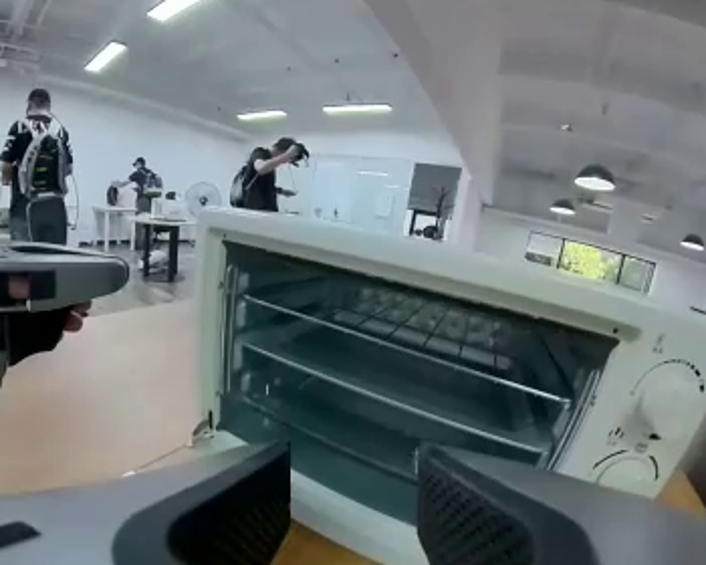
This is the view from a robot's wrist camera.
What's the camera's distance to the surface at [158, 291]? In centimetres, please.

~311 cm

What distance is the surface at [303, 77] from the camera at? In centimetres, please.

~515 cm

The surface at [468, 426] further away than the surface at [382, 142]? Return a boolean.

false

